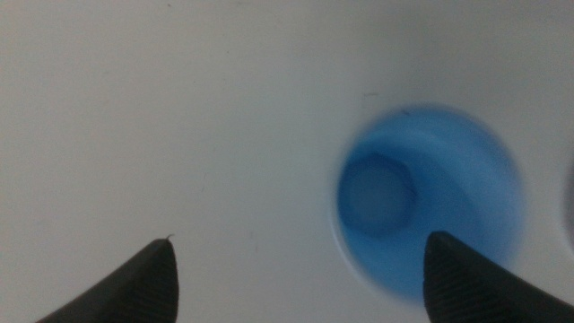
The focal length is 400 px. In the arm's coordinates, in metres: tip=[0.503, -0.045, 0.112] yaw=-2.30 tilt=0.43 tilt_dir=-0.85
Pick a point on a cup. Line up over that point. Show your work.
Cup: pixel (430, 199)
Where the gripper would land: (288, 224)
Offset right in the picture ≈ 0.079 m
Offset up in the picture ≈ 0.010 m
Picture right, in the arm's axes = (cos(yaw), sin(yaw)) = (cos(-2.30), sin(-2.30)) = (-0.666, -0.746)
Picture up, in the arm's axes = (-sin(yaw), cos(yaw)) = (0.746, -0.666)
Move = offset right × picture right + offset up × picture up = 0.079 × (-0.666, -0.746) + 0.010 × (0.746, -0.666) = (-0.045, -0.066) m
Goal = tip + move = (0.503, -0.045) + (-0.045, -0.066) = (0.458, -0.111) m
Distance to move = √((-0.045)² + (-0.066)²) = 0.080 m
Already lined up (within 0.02 m)? 0.080 ≥ 0.02, so no
